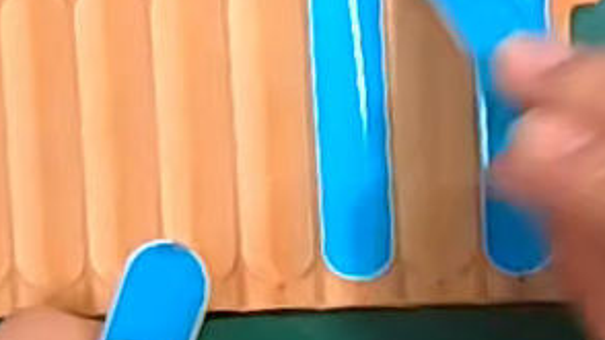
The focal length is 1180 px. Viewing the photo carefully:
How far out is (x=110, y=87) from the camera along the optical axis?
24.1 centimetres

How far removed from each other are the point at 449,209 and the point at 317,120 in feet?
0.10

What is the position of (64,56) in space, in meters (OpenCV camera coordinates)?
(-0.049, -0.023, 0.241)

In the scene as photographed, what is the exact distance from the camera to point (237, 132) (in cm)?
24.1

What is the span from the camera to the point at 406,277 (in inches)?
9.49

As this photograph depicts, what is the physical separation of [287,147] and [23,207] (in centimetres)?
5.7

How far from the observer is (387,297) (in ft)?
0.79

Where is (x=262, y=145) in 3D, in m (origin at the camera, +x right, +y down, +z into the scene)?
(-0.008, -0.005, 0.241)

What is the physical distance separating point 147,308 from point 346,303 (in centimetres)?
6.0

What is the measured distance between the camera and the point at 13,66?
0.24 m

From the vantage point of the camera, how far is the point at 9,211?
0.24 meters

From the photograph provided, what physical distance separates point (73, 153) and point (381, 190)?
64 millimetres

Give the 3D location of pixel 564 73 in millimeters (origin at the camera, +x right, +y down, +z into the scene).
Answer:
(41, -15, 191)

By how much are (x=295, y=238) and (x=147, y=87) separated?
1.70 inches

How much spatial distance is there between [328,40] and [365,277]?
0.05 meters

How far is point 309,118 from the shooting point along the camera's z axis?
0.24 meters

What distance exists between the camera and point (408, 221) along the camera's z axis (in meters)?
0.24

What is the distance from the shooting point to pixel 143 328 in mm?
193
